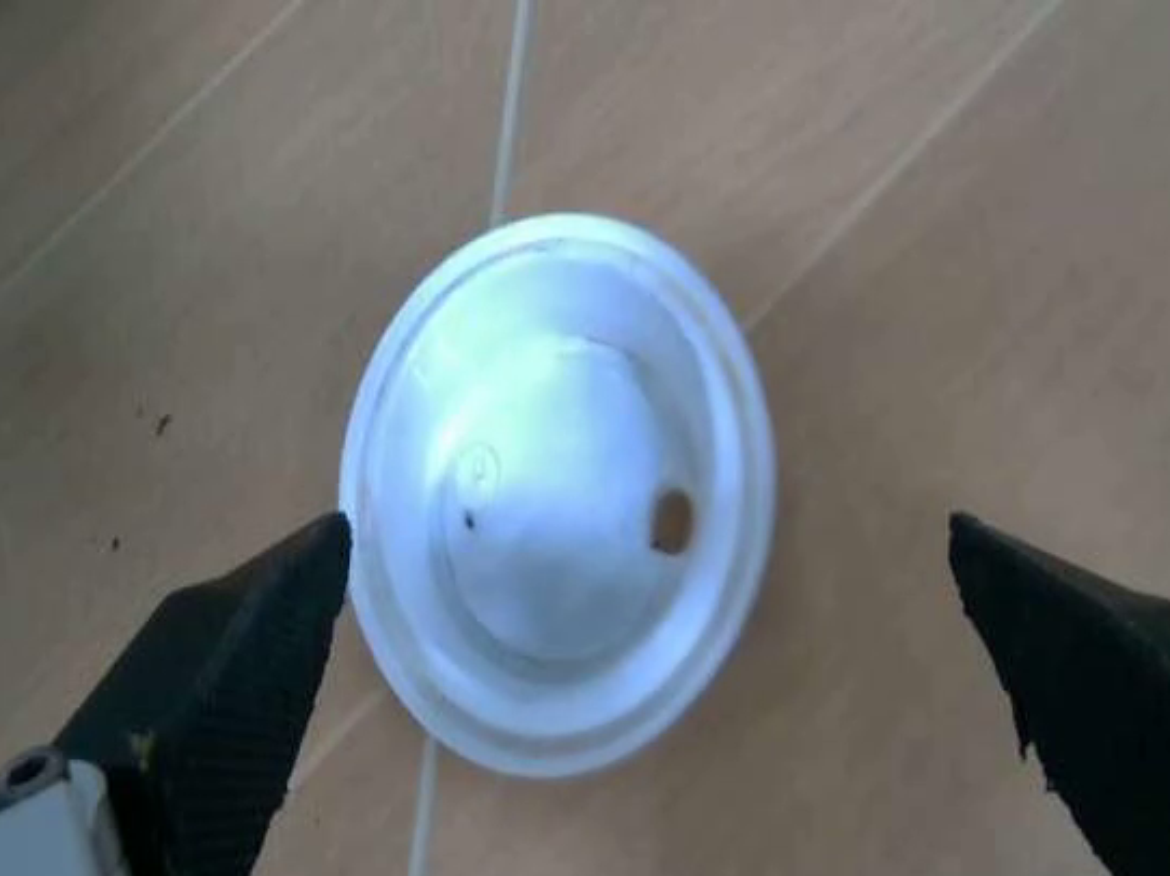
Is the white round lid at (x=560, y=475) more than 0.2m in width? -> nope
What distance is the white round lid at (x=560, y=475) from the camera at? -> 155mm
